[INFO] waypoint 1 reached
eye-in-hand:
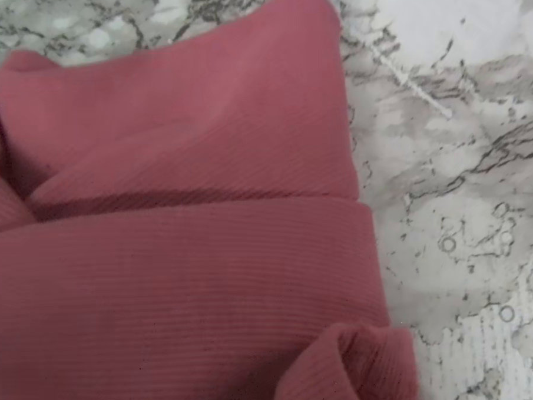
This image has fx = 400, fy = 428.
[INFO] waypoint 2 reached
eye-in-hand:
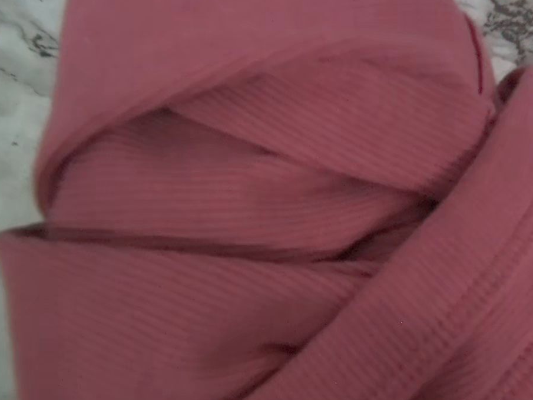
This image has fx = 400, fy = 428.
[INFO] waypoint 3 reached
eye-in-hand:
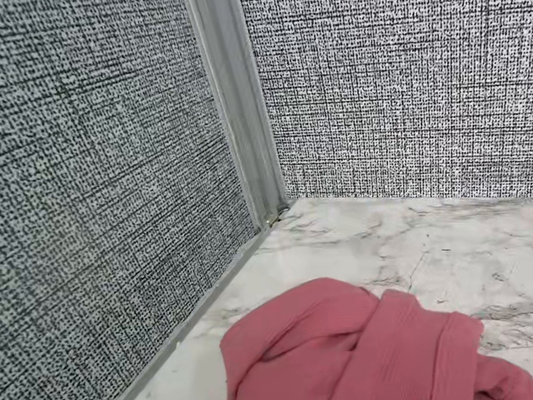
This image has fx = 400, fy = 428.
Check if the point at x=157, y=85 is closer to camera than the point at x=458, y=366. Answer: no
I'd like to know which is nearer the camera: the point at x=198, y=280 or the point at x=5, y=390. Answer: point at x=5, y=390
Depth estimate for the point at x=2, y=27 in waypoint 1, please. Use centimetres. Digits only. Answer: 24.6
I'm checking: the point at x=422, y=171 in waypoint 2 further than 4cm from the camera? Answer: yes
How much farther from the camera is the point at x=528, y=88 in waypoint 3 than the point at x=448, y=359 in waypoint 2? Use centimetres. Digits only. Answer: 32.8
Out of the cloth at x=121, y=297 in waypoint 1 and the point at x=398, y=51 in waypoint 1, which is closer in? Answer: cloth at x=121, y=297 in waypoint 1
